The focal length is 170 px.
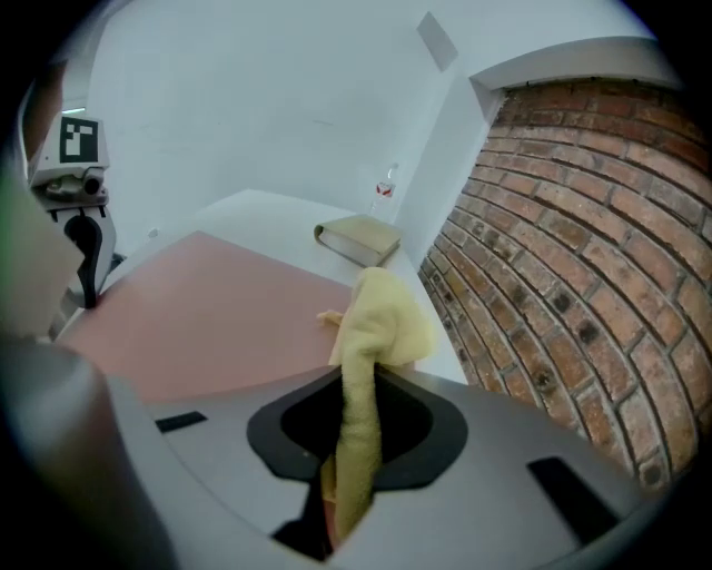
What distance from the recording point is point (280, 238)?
1.135 feet

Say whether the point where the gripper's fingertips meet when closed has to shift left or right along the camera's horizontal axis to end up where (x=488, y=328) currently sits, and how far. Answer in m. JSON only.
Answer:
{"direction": "right", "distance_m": 0.339}

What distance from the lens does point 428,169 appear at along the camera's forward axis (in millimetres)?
521

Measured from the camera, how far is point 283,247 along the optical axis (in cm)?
32.3

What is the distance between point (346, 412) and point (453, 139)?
2.516ft

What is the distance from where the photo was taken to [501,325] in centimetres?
33.1

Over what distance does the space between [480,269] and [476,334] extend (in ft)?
0.60

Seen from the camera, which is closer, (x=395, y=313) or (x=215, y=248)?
(x=395, y=313)

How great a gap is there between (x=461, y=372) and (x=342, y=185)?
0.70m

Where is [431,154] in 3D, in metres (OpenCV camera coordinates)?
(0.255, -0.457, 0.487)

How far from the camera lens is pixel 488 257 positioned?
1.319 ft

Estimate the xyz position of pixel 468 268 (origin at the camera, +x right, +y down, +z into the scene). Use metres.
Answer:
(0.339, -0.044, 0.468)

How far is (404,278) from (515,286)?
27.3cm

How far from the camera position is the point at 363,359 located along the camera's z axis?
9.6 centimetres

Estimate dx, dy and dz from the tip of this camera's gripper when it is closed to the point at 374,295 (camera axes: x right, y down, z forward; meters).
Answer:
(0.018, -0.044, 0.010)

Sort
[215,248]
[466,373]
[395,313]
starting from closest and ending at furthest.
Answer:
[395,313] < [215,248] < [466,373]

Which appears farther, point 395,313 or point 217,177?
point 217,177

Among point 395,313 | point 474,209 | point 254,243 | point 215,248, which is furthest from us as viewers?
point 474,209

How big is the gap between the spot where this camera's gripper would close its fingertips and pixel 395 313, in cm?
4.6

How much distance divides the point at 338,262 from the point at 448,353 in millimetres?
258

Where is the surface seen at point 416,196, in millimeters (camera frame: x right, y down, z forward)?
(219, -329, 583)

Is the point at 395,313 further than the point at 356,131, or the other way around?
the point at 356,131

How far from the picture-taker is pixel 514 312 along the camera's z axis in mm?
304

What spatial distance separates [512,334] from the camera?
0.977 ft

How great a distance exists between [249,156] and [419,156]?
0.68 meters

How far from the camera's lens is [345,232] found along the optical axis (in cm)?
35.1

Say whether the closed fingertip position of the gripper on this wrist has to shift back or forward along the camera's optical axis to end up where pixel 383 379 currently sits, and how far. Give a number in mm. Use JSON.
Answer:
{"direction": "back", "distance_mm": 20}
